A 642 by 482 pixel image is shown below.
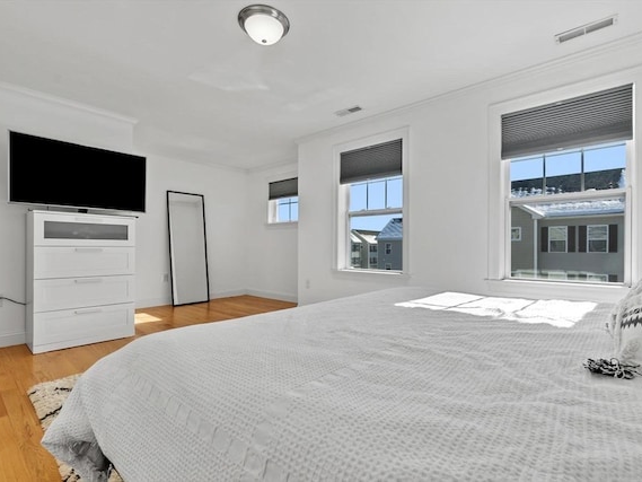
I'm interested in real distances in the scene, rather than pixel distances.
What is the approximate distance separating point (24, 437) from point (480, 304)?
2.43 metres

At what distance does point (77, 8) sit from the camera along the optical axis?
2154 millimetres

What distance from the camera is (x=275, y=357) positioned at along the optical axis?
0.93 m

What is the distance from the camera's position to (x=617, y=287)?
2.48m

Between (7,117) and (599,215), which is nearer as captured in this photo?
(599,215)

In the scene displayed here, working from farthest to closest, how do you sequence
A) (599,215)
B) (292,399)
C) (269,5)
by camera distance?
(599,215), (269,5), (292,399)

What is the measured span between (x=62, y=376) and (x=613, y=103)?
4605mm

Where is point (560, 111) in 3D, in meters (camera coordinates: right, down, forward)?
(1.99, -1.08, 2.74)

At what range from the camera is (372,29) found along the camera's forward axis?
2.33 meters

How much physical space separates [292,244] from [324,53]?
347 cm

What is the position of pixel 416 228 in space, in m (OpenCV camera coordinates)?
(1.02, -0.13, 3.54)

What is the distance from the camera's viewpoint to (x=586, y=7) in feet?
6.79

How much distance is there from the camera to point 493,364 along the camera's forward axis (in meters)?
0.87

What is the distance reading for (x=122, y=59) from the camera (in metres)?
2.72

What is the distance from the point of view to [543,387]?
0.73m

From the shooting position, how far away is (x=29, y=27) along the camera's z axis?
235cm

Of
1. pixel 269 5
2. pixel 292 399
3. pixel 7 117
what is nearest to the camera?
pixel 292 399

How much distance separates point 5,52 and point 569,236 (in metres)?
4.75

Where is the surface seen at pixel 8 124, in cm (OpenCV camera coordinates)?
(-295, -110, 327)

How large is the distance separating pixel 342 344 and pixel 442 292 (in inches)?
53.3

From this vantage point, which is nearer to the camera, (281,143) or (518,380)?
(518,380)

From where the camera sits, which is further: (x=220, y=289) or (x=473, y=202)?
(x=220, y=289)

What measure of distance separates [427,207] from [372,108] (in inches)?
48.7
